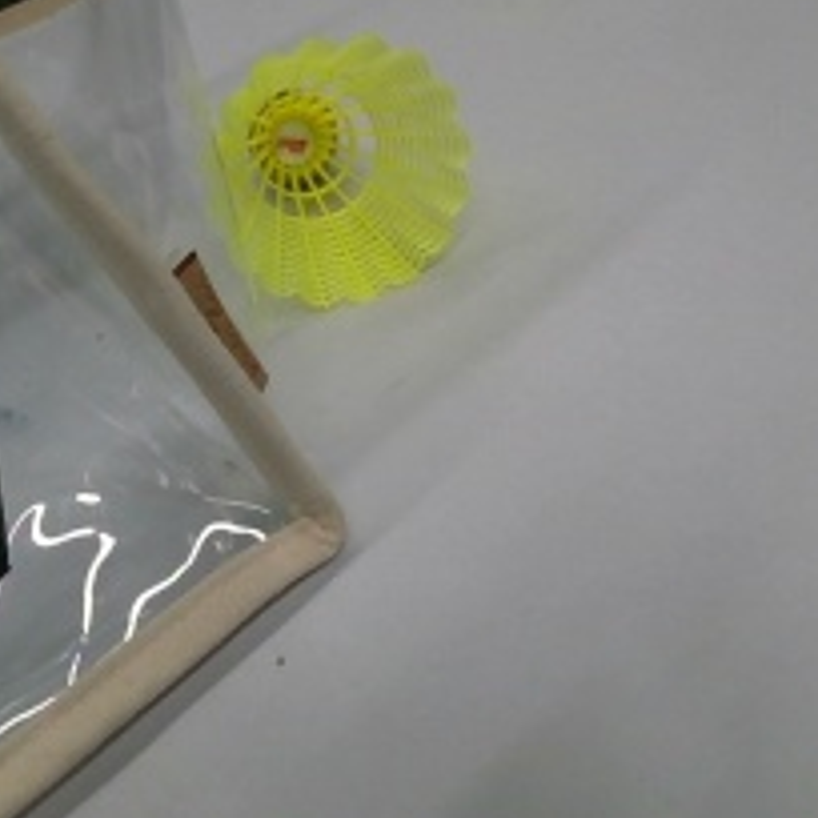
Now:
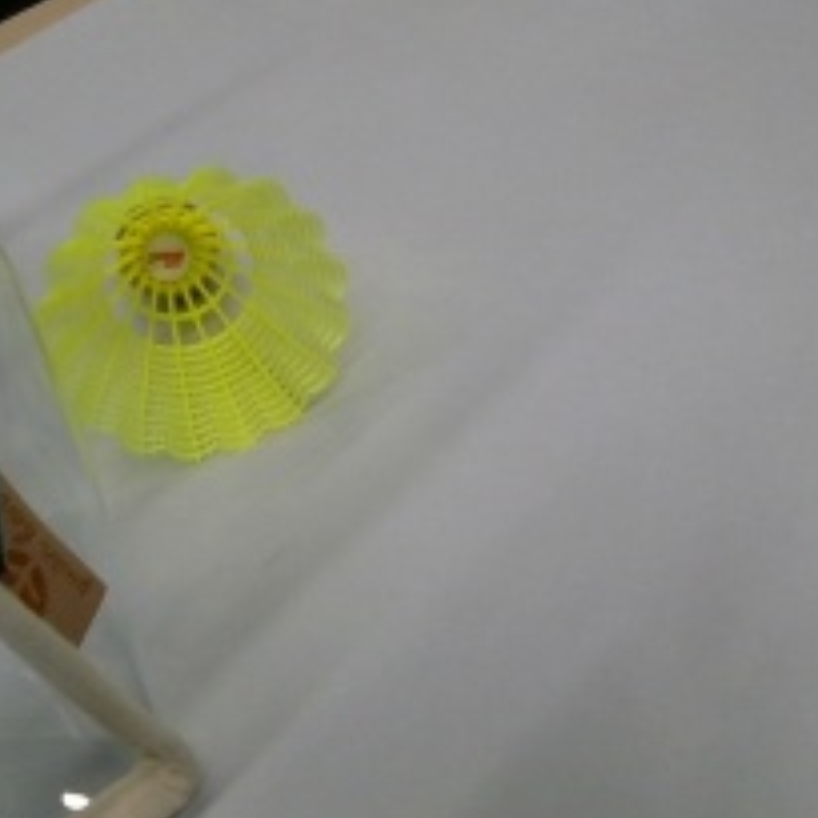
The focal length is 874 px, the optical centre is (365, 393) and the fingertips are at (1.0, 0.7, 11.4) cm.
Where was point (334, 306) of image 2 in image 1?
[455, 177]
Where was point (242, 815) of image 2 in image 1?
[369, 585]
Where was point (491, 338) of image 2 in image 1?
[588, 220]
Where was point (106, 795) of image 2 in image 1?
[273, 538]
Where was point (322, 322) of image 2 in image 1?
[442, 193]
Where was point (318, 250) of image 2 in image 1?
[447, 125]
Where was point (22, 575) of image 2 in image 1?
[218, 320]
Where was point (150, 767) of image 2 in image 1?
[304, 523]
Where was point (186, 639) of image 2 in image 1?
[321, 440]
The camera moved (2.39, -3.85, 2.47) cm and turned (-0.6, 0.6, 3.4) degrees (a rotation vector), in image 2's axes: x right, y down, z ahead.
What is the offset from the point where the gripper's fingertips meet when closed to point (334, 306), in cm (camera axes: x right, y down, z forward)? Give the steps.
Same point in image 1: (455, 177)
Lens distortion: small
With the camera's turn undone = (455, 177) rotated by (0.6, -0.6, -3.4) degrees = (433, 163)
Shift in y = 163 - 306 = -143 px
Pixels from centre = 163 - 393 = -230 px
Depth = (focal length * move down - pixels from centre * move ahead) / shift = (874 * (-3.85) - (-230) * 2.47) / (-143) = (-3364.9 - (-568.1)) / (-143) = -2796.8 / (-143) = 19.6 cm
Right of the camera = (x - centre x) * depth / focal length = (334 - 365) * 19.6 / 874 = -0.7 cm
Down from the camera = (y - centre y) * depth / focal length = (306 - 393) * 19.6 / 874 = -2.0 cm
From the fingertips = (right, down, depth) - fingertips = (-0.7, -2.0, 19.6) - (1.0, 0.7, 11.4) = (-1.7, -2.7, 8.2) cm
Between the fingers? no
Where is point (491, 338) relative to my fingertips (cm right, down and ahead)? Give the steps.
Same point in image 1: (588, 220)
Lens distortion: small
With the camera's turn undone = (588, 220) rotated by (0.6, -0.6, -3.4) degrees = (568, 198)
Shift in y = 198 - 338 = -140 px
Pixels from centre = 198 - 393 = -195 px
Depth = (focal length * move down - pixels from centre * move ahead) / shift = (874 * (-3.85) - (-195) * 2.47) / (-140) = (-3364.9 - (-481.65)) / (-140) = -2883.25 / (-140) = 20.6 cm
Right of the camera = (x - centre x) * depth / focal length = (491 - 365) * 20.6 / 874 = 3.0 cm
Down from the camera = (y - centre y) * depth / focal length = (338 - 393) * 20.6 / 874 = -1.3 cm
From the fingertips = (right, down, depth) - fingertips = (3.0, -1.3, 20.6) - (1.0, 0.7, 11.4) = (2.0, -2.0, 9.2) cm
Between the fingers? no
